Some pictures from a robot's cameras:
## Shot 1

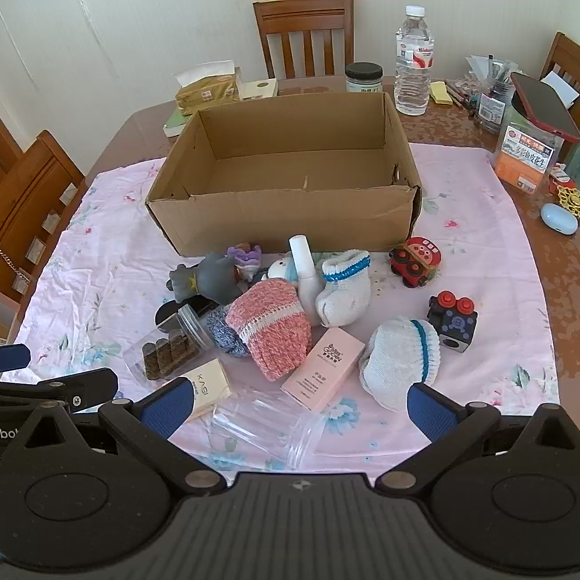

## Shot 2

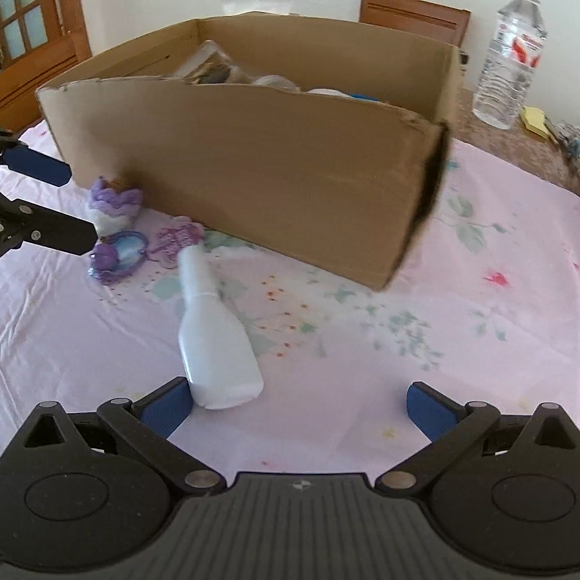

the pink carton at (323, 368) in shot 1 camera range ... 29.7 centimeters
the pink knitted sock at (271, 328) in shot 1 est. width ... 6.2 centimeters
